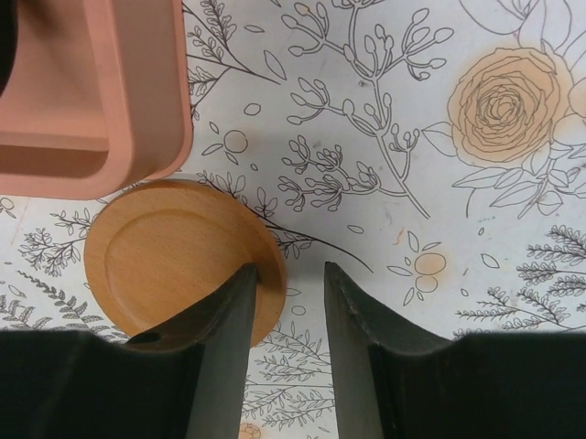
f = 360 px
Depth to point [560, 114], please. Report lengths in mm. A rough figure will do.
123 mm
Estimate depth: point [512, 78]. Report lengths in mm. A rough figure will do.
120 mm
is point [464, 125] behind point [8, 323] depth-wise
no
How far does point [244, 63] lie from the point of view of this shot, in mm? A rough figure will do.
125 mm
what is distance of point [526, 17] to the camera
Report lengths in mm. A rough figure will do.
112 mm
